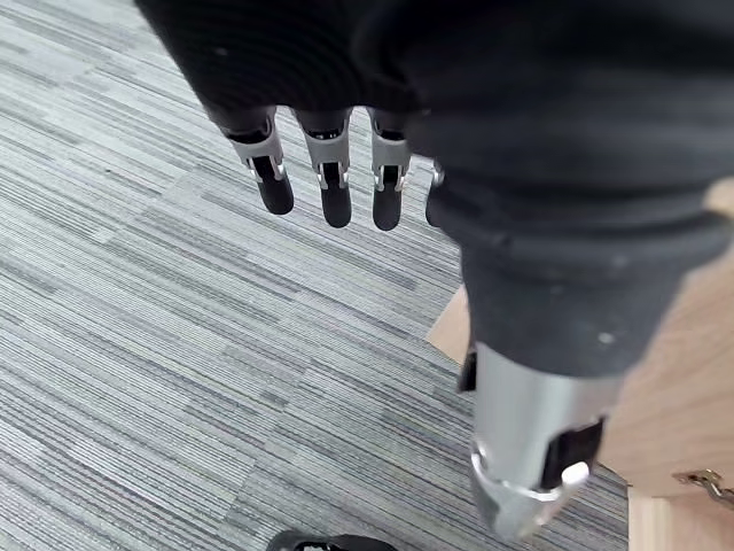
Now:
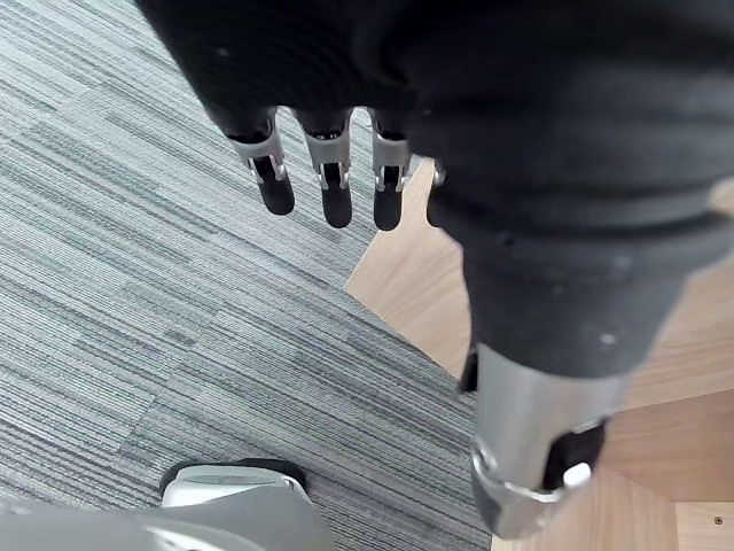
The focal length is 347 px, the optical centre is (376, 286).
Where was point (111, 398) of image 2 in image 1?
[217, 463]
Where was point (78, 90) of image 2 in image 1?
[177, 174]
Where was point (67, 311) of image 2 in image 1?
[177, 378]
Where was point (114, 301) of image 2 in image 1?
[216, 365]
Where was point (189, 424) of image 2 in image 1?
[287, 489]
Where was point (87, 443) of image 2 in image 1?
[198, 510]
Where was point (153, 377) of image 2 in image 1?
[252, 440]
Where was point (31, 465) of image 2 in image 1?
[150, 533]
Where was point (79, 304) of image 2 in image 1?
[187, 371]
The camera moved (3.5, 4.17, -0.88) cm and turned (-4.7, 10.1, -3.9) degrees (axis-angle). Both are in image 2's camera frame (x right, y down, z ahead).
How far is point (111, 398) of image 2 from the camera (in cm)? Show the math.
Same point in image 1: (217, 463)
Lens distortion: small
With the camera's turn undone = (217, 463) rotated by (4.7, -10.1, 3.9) degrees = (132, 431)
Parallax in y = 431 − 398 = 33 px
Pixels from centre = 431 − 286 = 145 px
Depth = (focal length × move down − pixels from centre × move ahead) / parallax = (347 × 4.17 − 145 × (-0.88)) / 33 = (1446.99 − (-127.6)) / 33 = 1574.59 / 33 = 47.7 cm
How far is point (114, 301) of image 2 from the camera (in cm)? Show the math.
Same point in image 1: (216, 365)
Lens distortion: small
With the camera's turn undone = (216, 365) rotated by (4.7, -10.1, 3.9) degrees = (133, 328)
Parallax in y = 328 − 301 = 27 px
Pixels from centre = 328 − 286 = 42 px
Depth = (focal length × move down − pixels from centre × move ahead) / parallax = (347 × 4.17 − 42 × (-0.88)) / 27 = (1446.99 − (-36.96)) / 27 = 1483.95 / 27 = 55.0 cm
